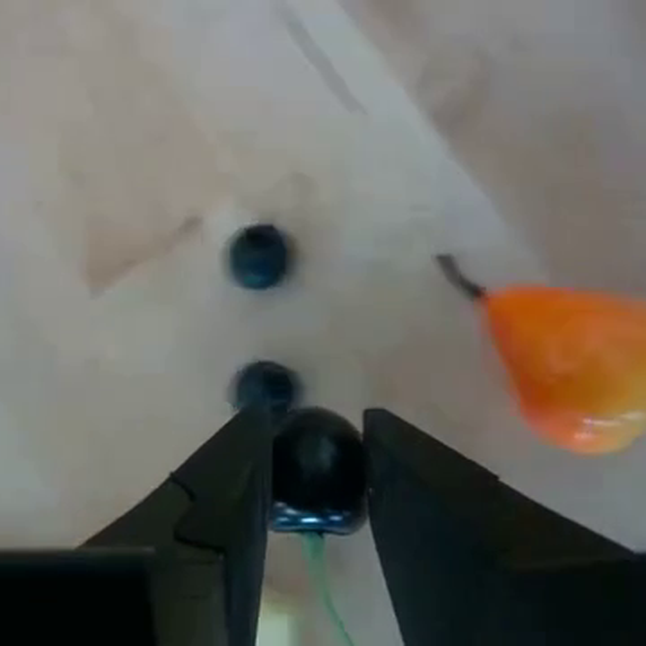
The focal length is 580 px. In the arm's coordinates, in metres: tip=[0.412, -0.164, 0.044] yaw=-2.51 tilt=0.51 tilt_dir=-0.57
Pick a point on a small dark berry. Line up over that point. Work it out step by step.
Small dark berry: pixel (316, 480)
Going straight down, the gripper lands at: (319, 428)
Error right in the image: about -0.001 m
Error up in the image: about -0.009 m
Image right, in the arm's axes = (cos(yaw), sin(yaw)) = (cos(-2.51), sin(-2.51)) = (-0.807, -0.590)
Image up, in the arm's axes = (-sin(yaw), cos(yaw)) = (0.590, -0.807)
Move = error right * image right + error up * image up = -0.001 * (-0.807, -0.590) + (-0.009) * (0.590, -0.807) = (-0.005, 0.008) m
Target = tip + move = (0.412, -0.164) + (-0.005, 0.008) = (0.407, -0.156) m
Distance to move = sqrt((-0.005)^2 + 0.008^2) = 0.009 m
Already lined up (within 0.02 m)? 0.009 < 0.02, so yes
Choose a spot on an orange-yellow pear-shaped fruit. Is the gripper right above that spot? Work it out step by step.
Orange-yellow pear-shaped fruit: pixel (582, 366)
Going straight down, the gripper lands at: (319, 428)
Error right in the image: about 0.048 m
Error up in the image: about 0.011 m
Image right, in the arm's axes = (cos(yaw), sin(yaw)) = (cos(-2.51), sin(-2.51)) = (-0.807, -0.590)
Image up, in the arm's axes = (-sin(yaw), cos(yaw)) = (0.590, -0.807)
Move = error right * image right + error up * image up = 0.048 * (-0.807, -0.590) + 0.011 * (0.590, -0.807) = (-0.032, -0.037) m
Target = tip + move = (0.412, -0.164) + (-0.032, -0.037) = (0.380, -0.201) m
Distance to move = sqrt((-0.032)^2 + (-0.037)^2) = 0.049 m
Lined up (within 0.02 m)? 0.049 >= 0.02, so no
